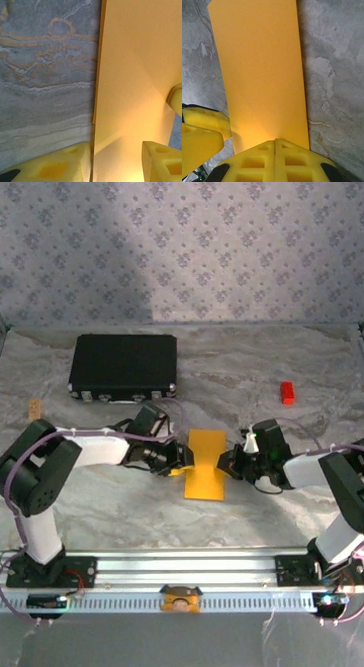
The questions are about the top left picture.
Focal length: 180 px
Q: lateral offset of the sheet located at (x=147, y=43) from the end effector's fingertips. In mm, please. 17 mm right.
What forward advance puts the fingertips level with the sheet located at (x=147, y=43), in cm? 2.6 cm.
